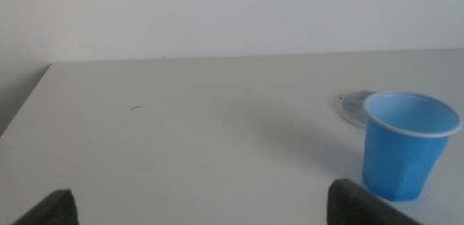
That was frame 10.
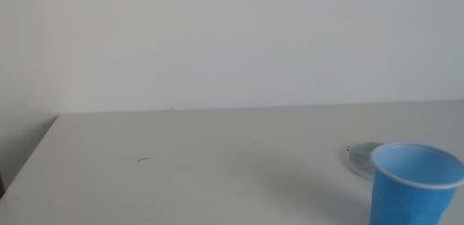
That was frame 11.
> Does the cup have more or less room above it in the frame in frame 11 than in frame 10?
More
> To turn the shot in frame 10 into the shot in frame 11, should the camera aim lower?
No
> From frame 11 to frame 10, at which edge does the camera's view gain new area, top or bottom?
Bottom
